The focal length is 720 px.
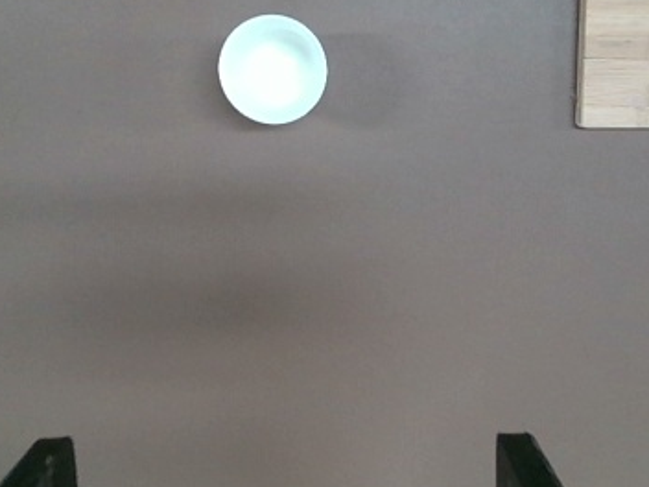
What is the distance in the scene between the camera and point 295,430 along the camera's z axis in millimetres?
643

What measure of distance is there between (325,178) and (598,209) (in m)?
0.228

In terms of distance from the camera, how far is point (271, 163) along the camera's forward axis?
591 millimetres

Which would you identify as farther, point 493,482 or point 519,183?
point 493,482

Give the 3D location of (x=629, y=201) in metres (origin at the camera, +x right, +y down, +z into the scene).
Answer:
(0.253, -0.035, 0.586)

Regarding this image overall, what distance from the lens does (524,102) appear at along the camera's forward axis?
57.2cm

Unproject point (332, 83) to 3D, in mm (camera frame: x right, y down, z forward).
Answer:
(7, -131, 575)

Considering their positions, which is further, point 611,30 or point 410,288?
point 410,288

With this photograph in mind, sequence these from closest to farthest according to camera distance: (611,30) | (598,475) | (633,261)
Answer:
(611,30)
(633,261)
(598,475)

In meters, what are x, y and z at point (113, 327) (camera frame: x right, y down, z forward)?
(-0.183, 0.072, 0.628)

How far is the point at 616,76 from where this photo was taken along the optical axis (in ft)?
1.812

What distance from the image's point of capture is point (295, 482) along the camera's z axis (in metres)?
0.654

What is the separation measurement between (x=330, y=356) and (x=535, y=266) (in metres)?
0.190

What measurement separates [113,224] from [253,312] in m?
0.141

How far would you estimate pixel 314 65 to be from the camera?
20.03 inches

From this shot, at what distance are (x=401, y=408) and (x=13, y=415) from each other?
13.54 inches

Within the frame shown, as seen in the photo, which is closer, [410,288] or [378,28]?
[378,28]

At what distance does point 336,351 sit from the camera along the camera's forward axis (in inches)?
24.61

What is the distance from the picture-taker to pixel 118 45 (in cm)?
57.4

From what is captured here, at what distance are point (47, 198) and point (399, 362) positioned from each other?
0.331m

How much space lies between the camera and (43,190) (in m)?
0.603

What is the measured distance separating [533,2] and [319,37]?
0.174m

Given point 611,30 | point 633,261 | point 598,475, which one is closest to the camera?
point 611,30
